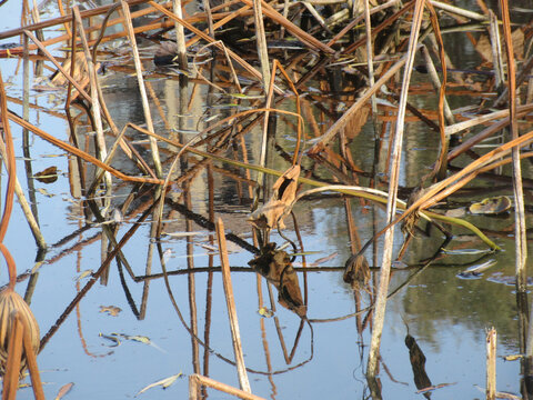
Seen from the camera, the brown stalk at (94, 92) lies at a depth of 7.5ft.
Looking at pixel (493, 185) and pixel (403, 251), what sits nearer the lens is pixel (403, 251).
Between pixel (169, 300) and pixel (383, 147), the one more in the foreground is pixel (169, 300).
